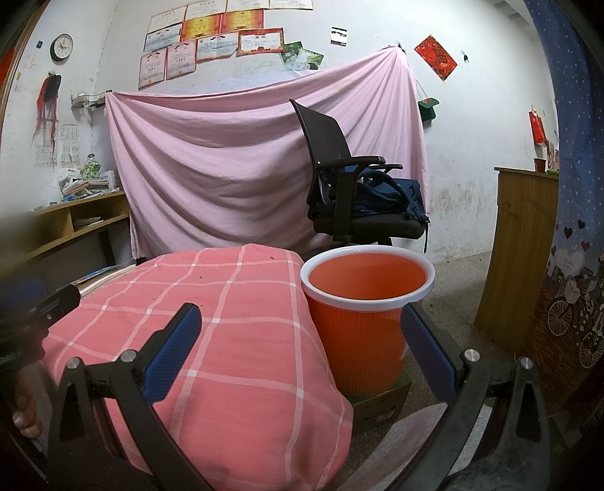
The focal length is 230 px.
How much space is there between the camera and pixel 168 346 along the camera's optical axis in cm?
7.3

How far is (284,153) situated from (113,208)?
104.2cm

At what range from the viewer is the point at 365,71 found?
1.058m

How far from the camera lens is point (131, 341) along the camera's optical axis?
207 millimetres

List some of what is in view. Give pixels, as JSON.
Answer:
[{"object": "wooden cabinet", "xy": [521, 242]}]

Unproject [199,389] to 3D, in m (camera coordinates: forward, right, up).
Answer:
(0.159, -0.085, -0.130)

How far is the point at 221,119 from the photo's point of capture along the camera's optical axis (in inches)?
40.64

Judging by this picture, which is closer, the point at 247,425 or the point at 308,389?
the point at 247,425

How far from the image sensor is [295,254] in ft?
1.781

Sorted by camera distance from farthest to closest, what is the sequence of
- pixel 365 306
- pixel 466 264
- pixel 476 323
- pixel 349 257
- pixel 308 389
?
pixel 466 264 → pixel 476 323 → pixel 349 257 → pixel 365 306 → pixel 308 389

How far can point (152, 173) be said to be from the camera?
1.023 meters

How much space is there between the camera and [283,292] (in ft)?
1.120

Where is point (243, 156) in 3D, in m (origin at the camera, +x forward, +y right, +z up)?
(1.113, -0.276, 0.428)

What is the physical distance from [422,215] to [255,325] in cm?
68.1

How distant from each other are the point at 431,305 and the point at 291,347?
1.101 metres

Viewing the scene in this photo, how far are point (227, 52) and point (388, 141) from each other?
1.091 meters

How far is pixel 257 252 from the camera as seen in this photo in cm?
50.9

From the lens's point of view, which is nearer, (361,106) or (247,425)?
(247,425)
